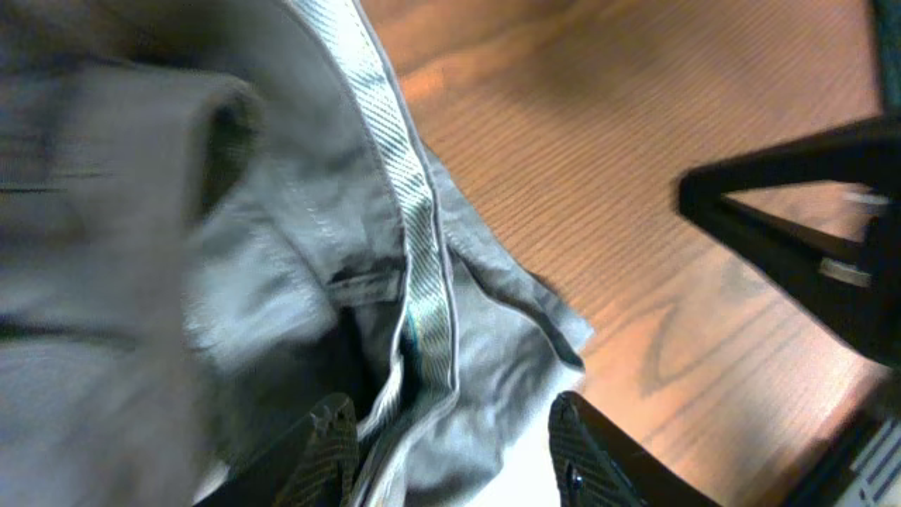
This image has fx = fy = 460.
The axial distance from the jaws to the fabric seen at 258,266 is 10 cm.
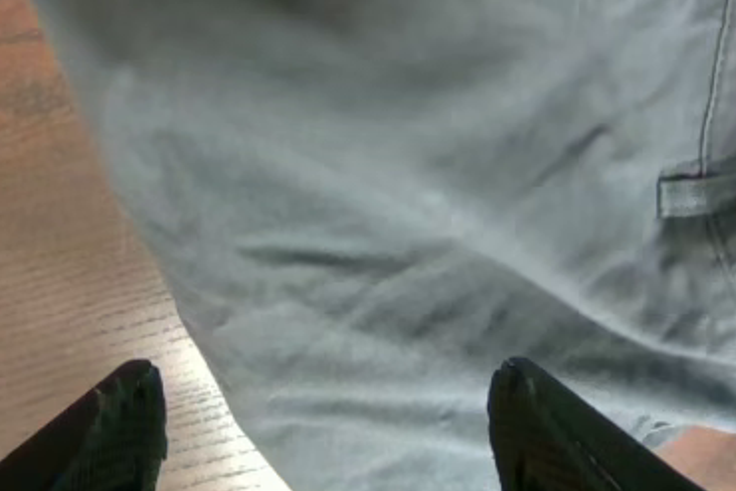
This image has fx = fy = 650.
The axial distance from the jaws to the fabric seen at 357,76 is 10 cm.
